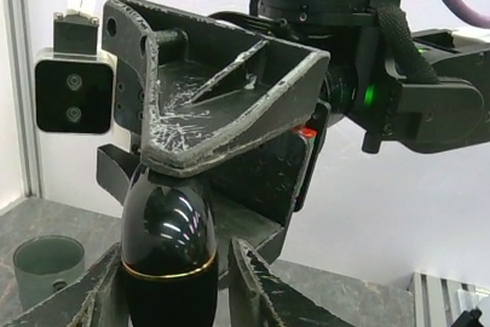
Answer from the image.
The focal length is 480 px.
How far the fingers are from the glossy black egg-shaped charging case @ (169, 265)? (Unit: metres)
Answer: That's about 0.036 metres.
